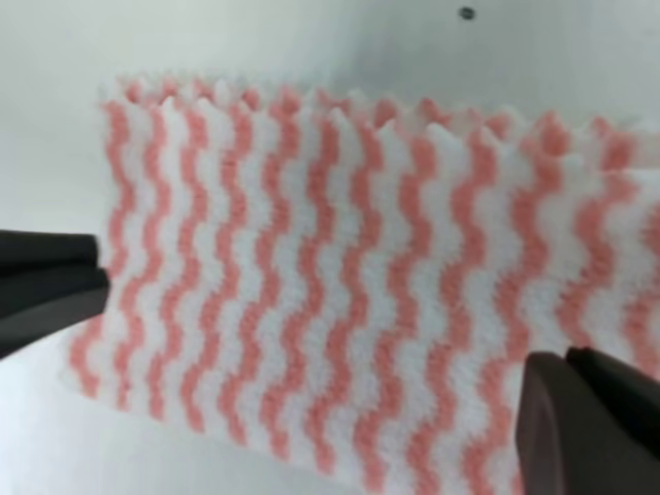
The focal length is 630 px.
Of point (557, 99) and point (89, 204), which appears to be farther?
point (89, 204)

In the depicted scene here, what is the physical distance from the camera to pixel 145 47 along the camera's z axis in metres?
0.210

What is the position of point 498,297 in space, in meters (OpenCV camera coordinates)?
(0.045, 0.008, 0.158)

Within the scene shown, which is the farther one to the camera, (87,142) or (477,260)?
(87,142)

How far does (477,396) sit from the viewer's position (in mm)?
161

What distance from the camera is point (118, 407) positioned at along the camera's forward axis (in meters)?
0.220

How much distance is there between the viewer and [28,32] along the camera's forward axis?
23.0 centimetres

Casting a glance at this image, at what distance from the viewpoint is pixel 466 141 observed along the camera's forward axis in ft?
0.526

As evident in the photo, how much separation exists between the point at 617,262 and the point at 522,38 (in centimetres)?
6.4

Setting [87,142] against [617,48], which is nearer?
[617,48]

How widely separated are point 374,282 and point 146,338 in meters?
0.083

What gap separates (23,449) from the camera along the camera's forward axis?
0.244 meters

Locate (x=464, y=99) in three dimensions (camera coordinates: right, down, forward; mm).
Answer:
(39, -45, 171)

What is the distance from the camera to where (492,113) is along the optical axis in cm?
16.7

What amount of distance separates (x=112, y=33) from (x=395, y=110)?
0.348ft

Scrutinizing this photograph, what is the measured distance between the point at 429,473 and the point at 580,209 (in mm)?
78

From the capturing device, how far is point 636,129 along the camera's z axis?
0.152 metres

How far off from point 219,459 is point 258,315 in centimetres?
5.2

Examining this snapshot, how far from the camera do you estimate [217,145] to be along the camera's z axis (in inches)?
7.40

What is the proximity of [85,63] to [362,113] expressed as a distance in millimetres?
107

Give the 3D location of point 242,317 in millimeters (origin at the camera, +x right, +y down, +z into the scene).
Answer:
(-23, 16, 190)
